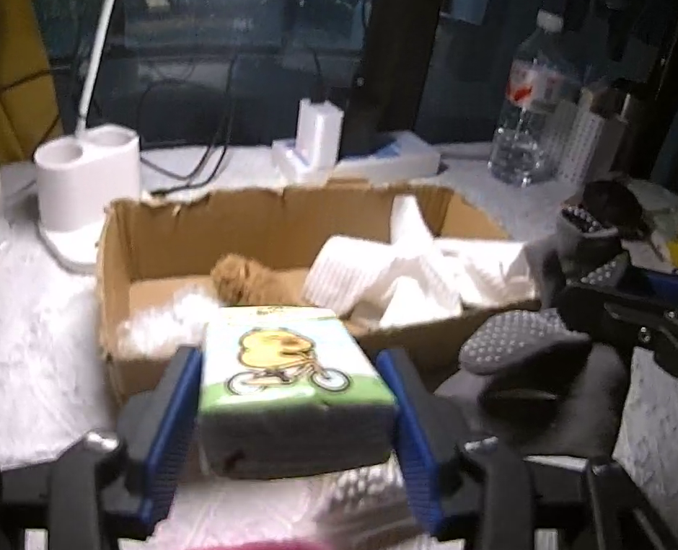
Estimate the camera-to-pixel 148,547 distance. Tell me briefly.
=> 165mm, roughly.
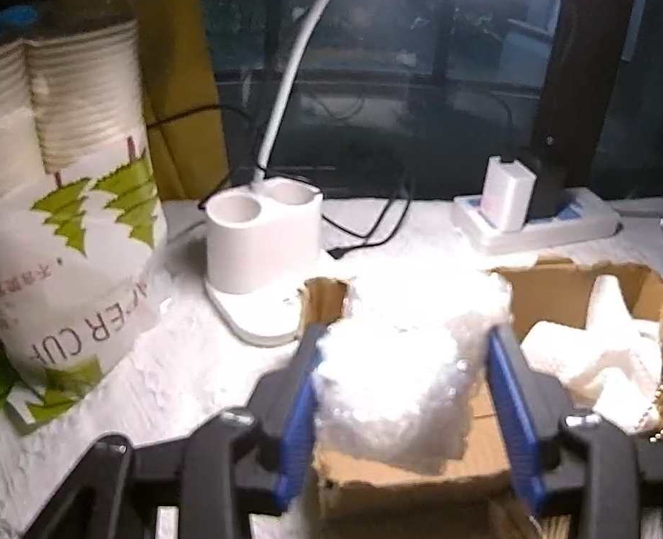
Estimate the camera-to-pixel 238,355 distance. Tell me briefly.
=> 290mm, roughly.
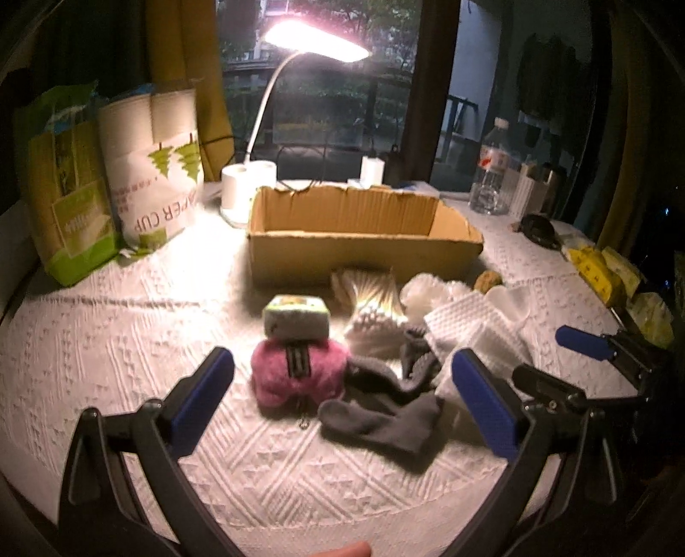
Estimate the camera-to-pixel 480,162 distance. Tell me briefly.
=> 475mm, roughly.
